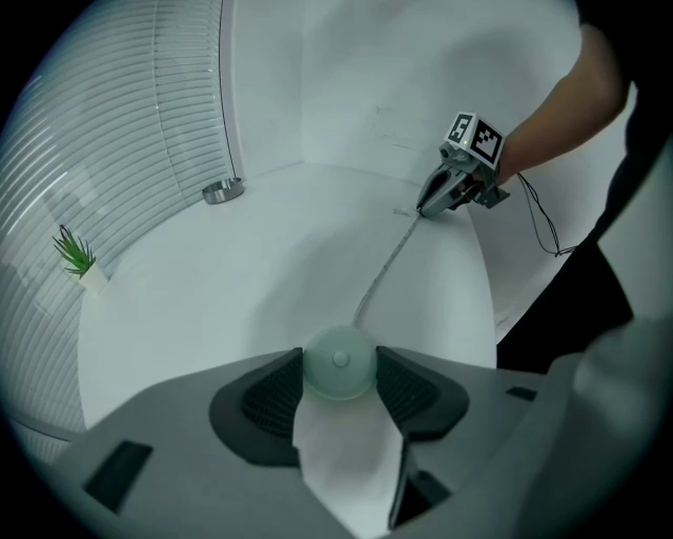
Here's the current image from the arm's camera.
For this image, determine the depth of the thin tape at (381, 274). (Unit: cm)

18.1

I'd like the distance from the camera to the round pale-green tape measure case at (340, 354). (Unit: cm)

9.8

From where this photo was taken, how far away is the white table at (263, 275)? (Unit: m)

0.174

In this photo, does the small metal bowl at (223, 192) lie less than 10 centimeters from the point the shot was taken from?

No

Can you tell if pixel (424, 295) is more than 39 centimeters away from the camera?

No

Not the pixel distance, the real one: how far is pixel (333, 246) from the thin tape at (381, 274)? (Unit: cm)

7.3

